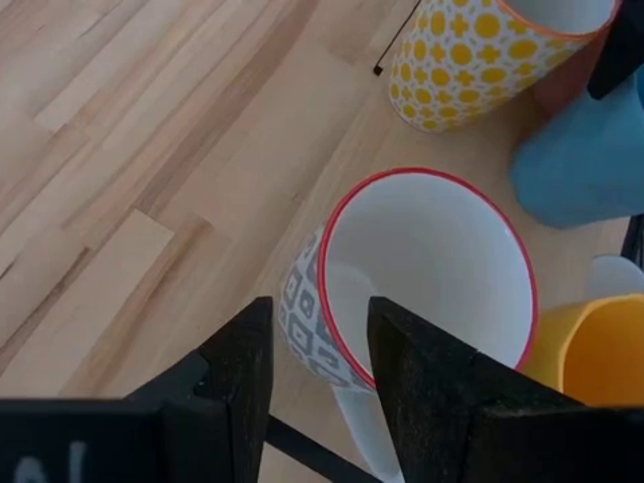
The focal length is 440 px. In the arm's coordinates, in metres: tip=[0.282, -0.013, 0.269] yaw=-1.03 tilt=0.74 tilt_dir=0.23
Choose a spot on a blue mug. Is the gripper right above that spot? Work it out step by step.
Blue mug: pixel (611, 163)
Going straight down, the gripper lands at: (212, 378)
Offset right in the picture ≈ 0.183 m
Offset up in the picture ≈ 0.101 m
Picture right, in the arm's axes = (cos(yaw), sin(yaw)) = (cos(-1.03), sin(-1.03)) = (0.515, -0.857)
Picture up, in the arm's axes = (-sin(yaw), cos(yaw)) = (0.857, 0.515)
Move = offset right × picture right + offset up × picture up = 0.183 × (0.515, -0.857) + 0.101 × (0.857, 0.515) = (0.181, -0.105) m
Goal = tip + move = (0.282, -0.013) + (0.181, -0.105) = (0.463, -0.118) m
Distance to move = √(0.181² + (-0.105)²) = 0.209 m
Lined up (within 0.02 m)? 0.209 ≥ 0.02, so no
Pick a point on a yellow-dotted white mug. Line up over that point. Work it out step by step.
Yellow-dotted white mug: pixel (482, 46)
Going straight down, the gripper lands at: (212, 378)
Offset right in the picture ≈ 0.104 m
Offset up in the picture ≈ 0.151 m
Picture right, in the arm's axes = (cos(yaw), sin(yaw)) = (cos(-1.03), sin(-1.03)) = (0.515, -0.857)
Picture up, in the arm's axes = (-sin(yaw), cos(yaw)) = (0.857, 0.515)
Move = offset right × picture right + offset up × picture up = 0.104 × (0.515, -0.857) + 0.151 × (0.857, 0.515) = (0.183, -0.011) m
Goal = tip + move = (0.282, -0.013) + (0.183, -0.011) = (0.465, -0.024) m
Distance to move = √(0.183² + (-0.011)²) = 0.183 m
Already lined up (within 0.02 m)? 0.183 ≥ 0.02, so no
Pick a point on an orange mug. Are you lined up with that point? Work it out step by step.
Orange mug: pixel (623, 353)
Going straight down, the gripper lands at: (212, 378)
Offset right in the picture ≈ 0.175 m
Offset up in the picture ≈ 0.002 m
Picture right, in the arm's axes = (cos(yaw), sin(yaw)) = (cos(-1.03), sin(-1.03)) = (0.515, -0.857)
Picture up, in the arm's axes = (-sin(yaw), cos(yaw)) = (0.857, 0.515)
Move = offset right × picture right + offset up × picture up = 0.175 × (0.515, -0.857) + 0.002 × (0.857, 0.515) = (0.092, -0.149) m
Goal = tip + move = (0.282, -0.013) + (0.092, -0.149) = (0.374, -0.162) m
Distance to move = √(0.092² + (-0.149)²) = 0.175 m
Lined up (within 0.02 m)? 0.175 ≥ 0.02, so no
